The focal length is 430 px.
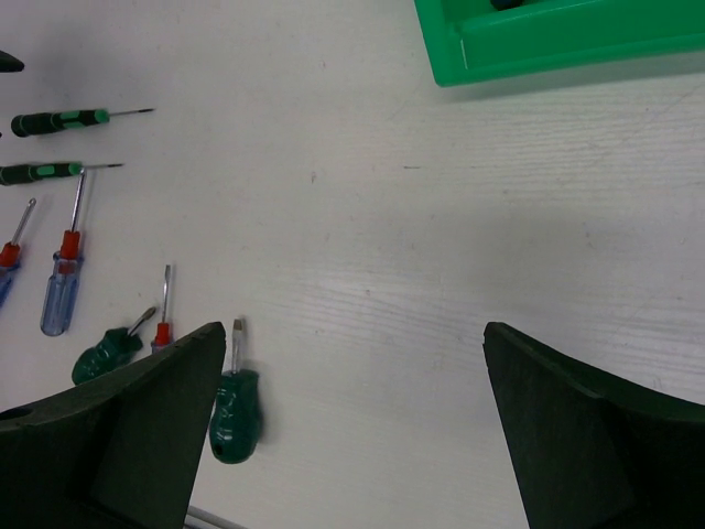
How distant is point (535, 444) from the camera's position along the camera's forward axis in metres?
0.11

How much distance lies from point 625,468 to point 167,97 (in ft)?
1.09

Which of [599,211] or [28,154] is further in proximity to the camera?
[28,154]

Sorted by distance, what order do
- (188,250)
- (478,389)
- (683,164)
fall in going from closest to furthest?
1. (683,164)
2. (478,389)
3. (188,250)

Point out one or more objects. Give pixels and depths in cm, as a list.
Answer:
- stubby green screwdriver (234, 413): 28.6 cm

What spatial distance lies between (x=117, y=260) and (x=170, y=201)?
0.257 ft

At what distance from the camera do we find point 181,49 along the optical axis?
0.29 meters

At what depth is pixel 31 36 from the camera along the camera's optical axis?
1.163 feet

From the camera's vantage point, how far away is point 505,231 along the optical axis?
0.22 m

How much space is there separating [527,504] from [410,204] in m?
0.16

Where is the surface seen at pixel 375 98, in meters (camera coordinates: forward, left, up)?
(0.242, -0.010, 0.095)

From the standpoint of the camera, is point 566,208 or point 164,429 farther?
point 566,208

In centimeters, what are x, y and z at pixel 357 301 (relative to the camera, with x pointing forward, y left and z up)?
(26.4, 0.0, -2.1)

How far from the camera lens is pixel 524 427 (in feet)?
0.37

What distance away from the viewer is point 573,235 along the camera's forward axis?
0.21 metres

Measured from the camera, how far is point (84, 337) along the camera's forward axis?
1.243ft

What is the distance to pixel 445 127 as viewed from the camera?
0.23 metres

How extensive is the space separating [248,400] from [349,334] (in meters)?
0.09
